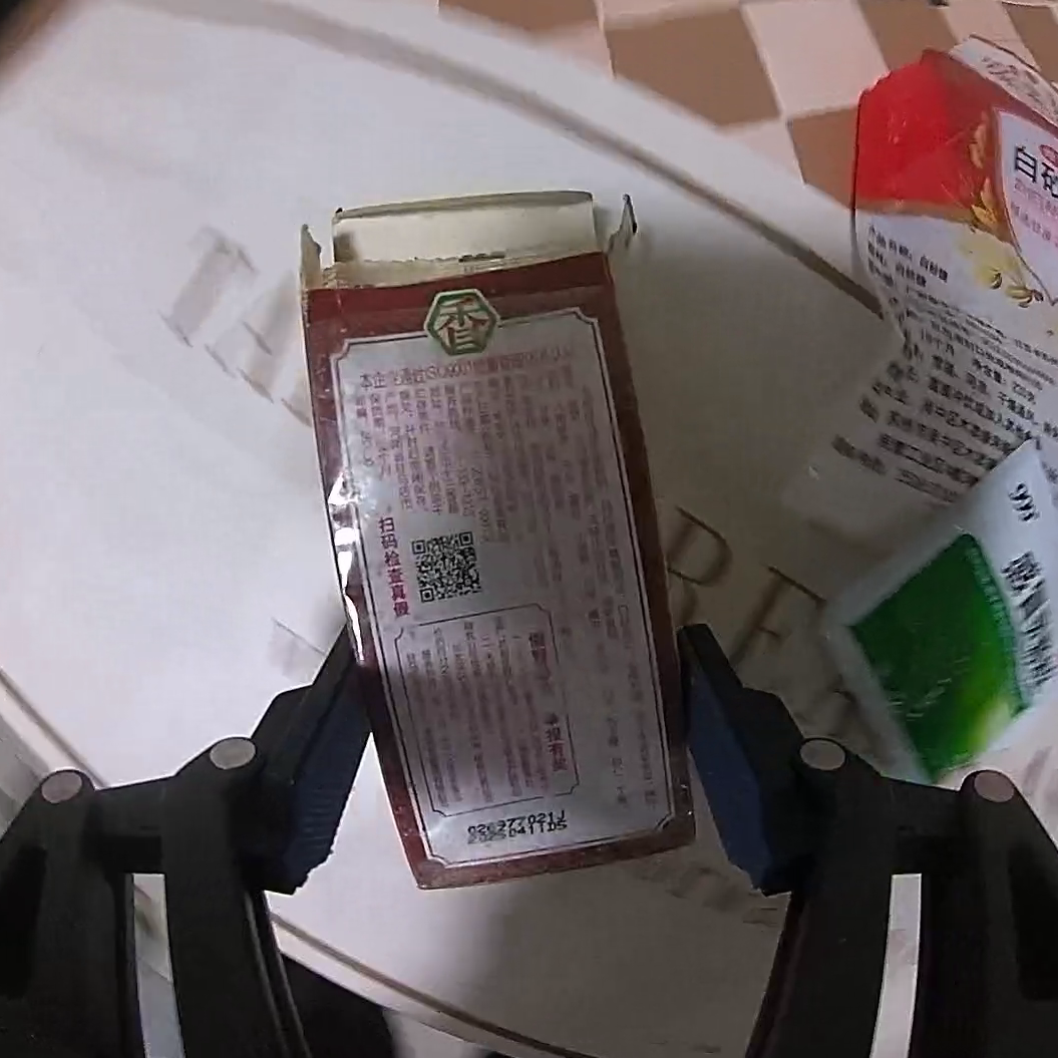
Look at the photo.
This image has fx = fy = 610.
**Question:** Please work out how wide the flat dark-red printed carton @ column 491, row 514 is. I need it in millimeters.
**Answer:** About 55 mm

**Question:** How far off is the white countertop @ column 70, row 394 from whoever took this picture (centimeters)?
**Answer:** About 16.0 cm

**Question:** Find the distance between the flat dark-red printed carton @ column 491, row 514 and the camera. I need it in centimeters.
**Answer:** About 10.1 cm

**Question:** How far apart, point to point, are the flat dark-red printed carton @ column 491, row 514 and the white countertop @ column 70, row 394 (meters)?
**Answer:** About 0.159 m

